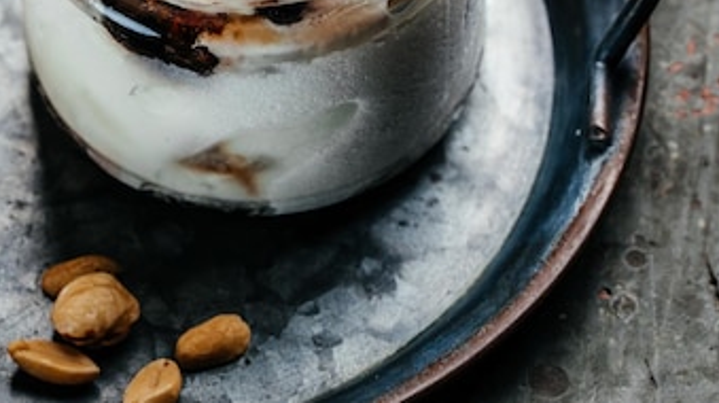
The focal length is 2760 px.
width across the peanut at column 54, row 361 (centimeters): 0.8
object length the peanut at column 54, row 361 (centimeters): 1.8
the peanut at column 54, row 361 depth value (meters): 0.530
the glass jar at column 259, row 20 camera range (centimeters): 50.9
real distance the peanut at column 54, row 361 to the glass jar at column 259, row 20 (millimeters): 79
